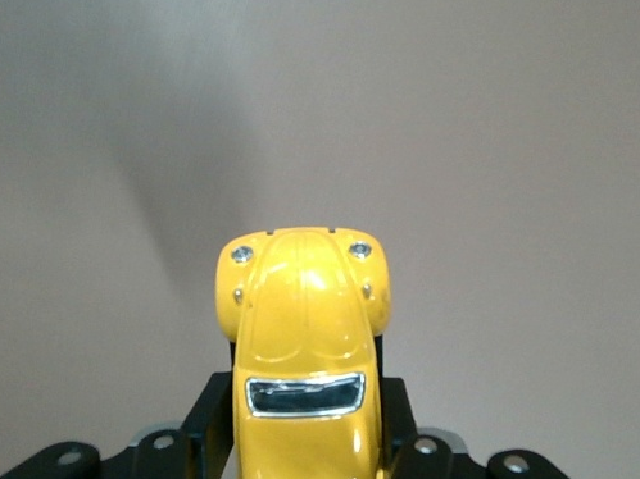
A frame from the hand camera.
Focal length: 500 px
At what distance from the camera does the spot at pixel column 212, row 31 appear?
0.266 m
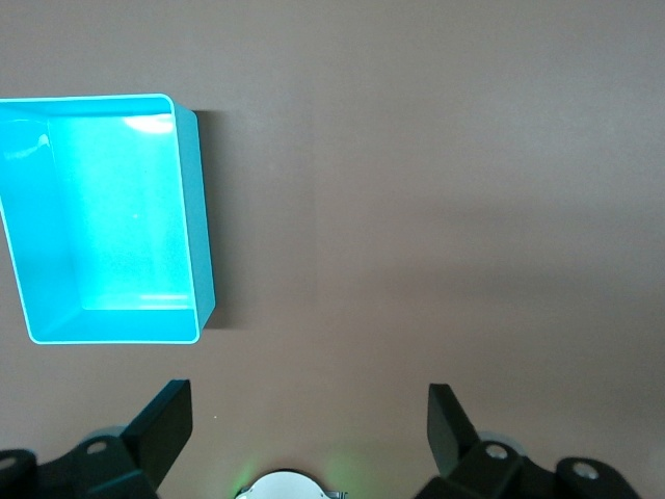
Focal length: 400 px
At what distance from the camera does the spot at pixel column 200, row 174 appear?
0.581 m
